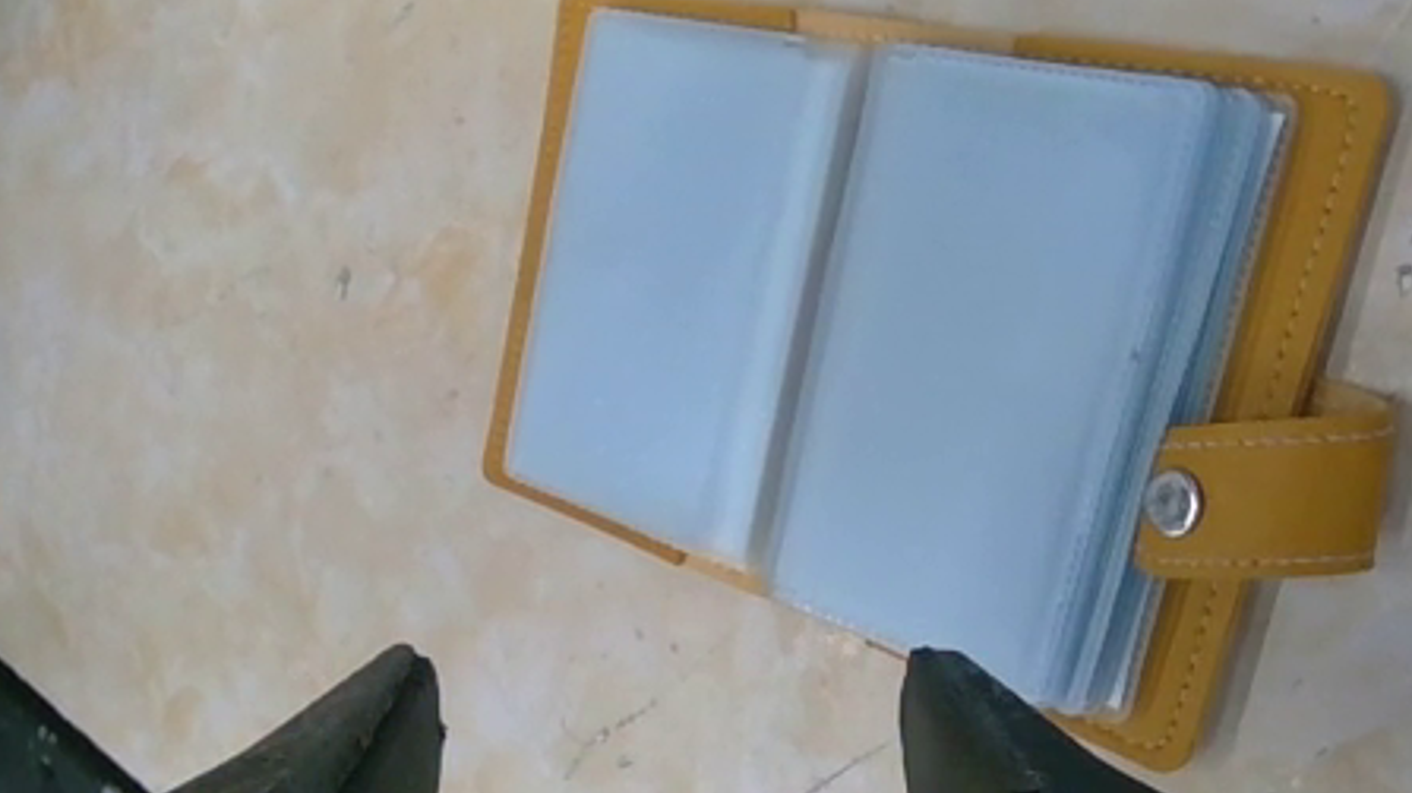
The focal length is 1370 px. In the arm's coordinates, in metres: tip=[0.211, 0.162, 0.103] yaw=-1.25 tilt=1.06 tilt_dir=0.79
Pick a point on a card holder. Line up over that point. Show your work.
Card holder: at (1274, 472)
Going straight down, the gripper lands at: (1001, 626)
Error right in the picture ≈ 0.040 m
Error up in the picture ≈ 0.022 m
Picture right, in the arm's axes = (cos(yaw), sin(yaw)) = (cos(-1.25), sin(-1.25)) = (0.315, -0.949)
Picture up, in the arm's axes = (-sin(yaw), cos(yaw)) = (0.949, 0.315)
Move = error right × picture right + error up × picture up = 0.040 × (0.315, -0.949) + 0.022 × (0.949, 0.315) = (0.033, -0.031) m
Target = tip + move = (0.211, 0.162) + (0.033, -0.031) = (0.244, 0.131) m
Length of the move = √(0.033² + (-0.031)²) = 0.045 m
Lined up to begin with (within 0.02 m)? 0.045 ≥ 0.02, so no
